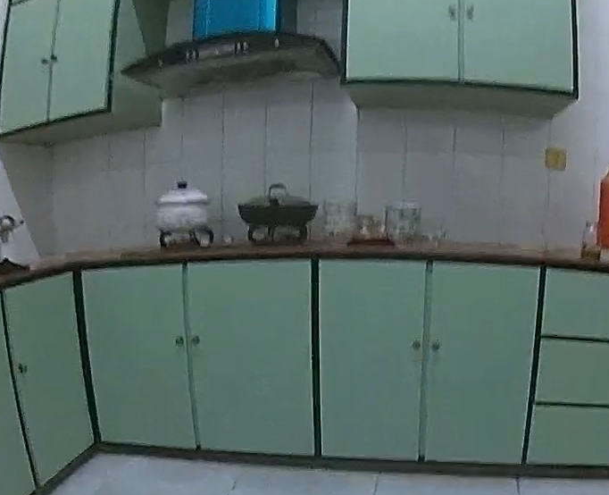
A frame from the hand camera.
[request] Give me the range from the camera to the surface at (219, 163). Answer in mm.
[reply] 2388 mm.
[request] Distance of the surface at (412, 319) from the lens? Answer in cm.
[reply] 171.8 cm.
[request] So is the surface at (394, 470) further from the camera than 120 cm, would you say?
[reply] Yes.
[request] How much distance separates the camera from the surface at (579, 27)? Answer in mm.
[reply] 2005 mm.
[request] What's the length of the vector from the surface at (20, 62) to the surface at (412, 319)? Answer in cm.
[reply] 198.6 cm.
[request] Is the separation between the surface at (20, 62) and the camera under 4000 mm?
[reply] Yes.
